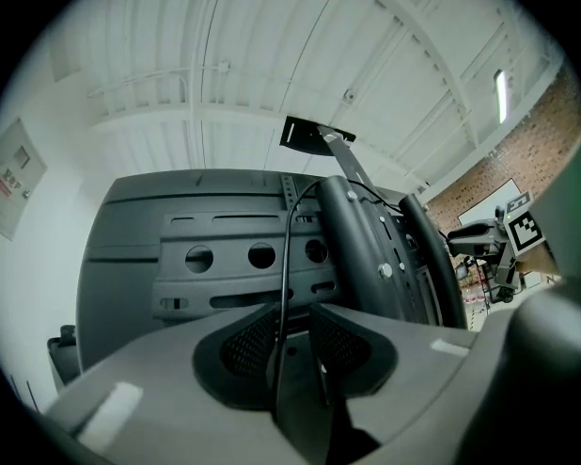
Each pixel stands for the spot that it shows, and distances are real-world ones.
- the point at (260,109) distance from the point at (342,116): 34.1 inches
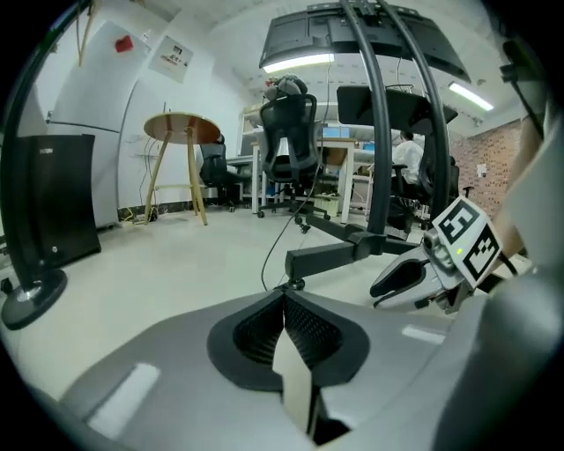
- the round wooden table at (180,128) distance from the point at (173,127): 2.0 inches
